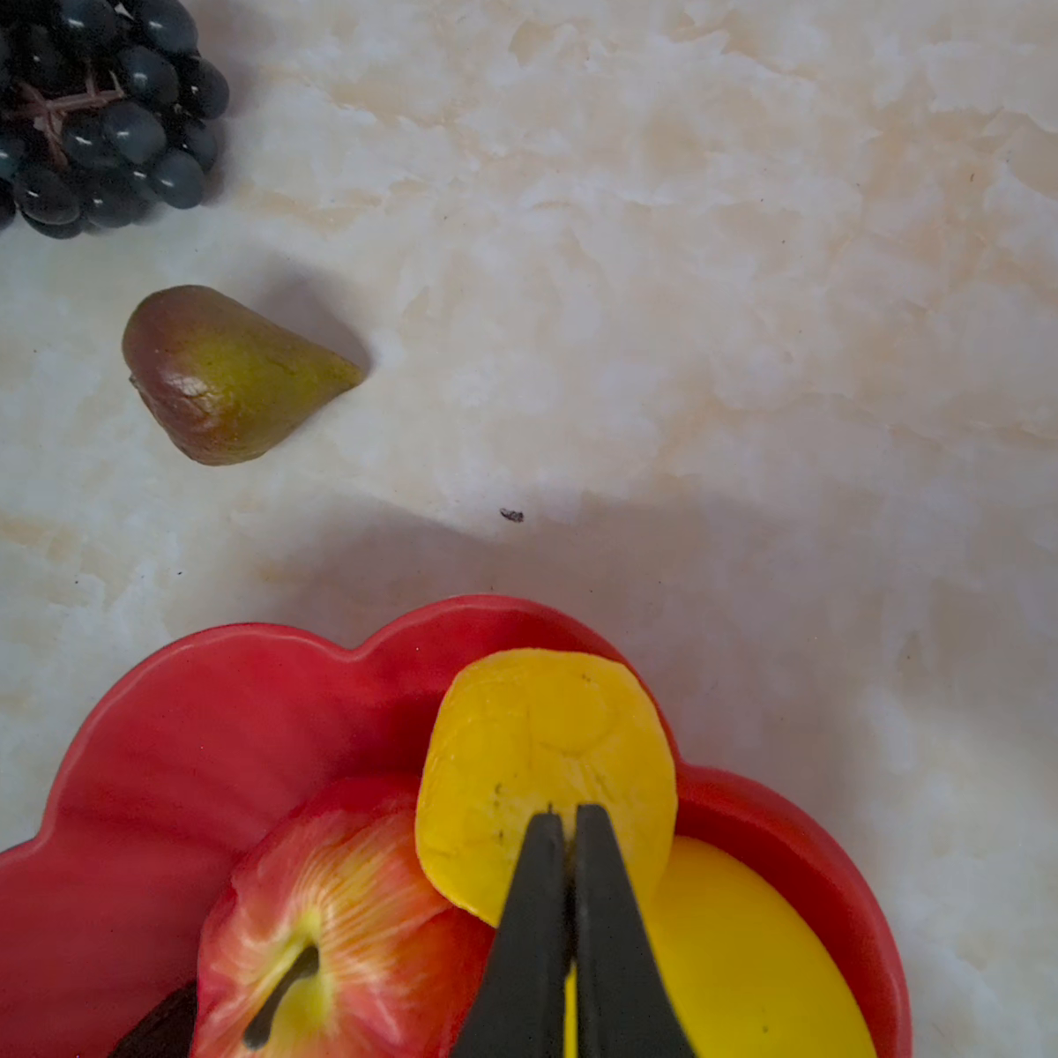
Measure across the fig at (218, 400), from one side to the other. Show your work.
Actual size ~ 4.7 cm
Opposite edges: (189, 457), (263, 316)
Size in the image = sqrt((263 - 189)**2 + (457 - 316)**2) = 159 px
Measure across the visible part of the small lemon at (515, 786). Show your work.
Actual size ~ 5.1 cm
Opposite edges: (420, 786), (675, 786)
Size in the image = 675 - 420 = 255 px
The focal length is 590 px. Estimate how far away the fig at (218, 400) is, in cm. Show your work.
Distance = focal length * actual size / size in the image = 590 * 4.7 / 159 = 17.4 cm
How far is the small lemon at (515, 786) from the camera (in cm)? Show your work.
Distance = focal length * actual size / size in the image = 590 * 5.1 / 255 = 11.8 cm
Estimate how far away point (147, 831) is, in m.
0.16
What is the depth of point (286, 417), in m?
0.20
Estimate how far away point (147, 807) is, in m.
0.16
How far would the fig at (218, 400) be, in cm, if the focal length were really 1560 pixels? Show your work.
Distance = focal length * actual size / size in the image = 1560 * 4.7 / 159 = 46.1 cm
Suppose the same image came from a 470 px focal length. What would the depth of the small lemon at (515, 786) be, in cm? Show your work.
Distance = focal length * actual size / size in the image = 470 * 5.1 / 255 = 9.4 cm
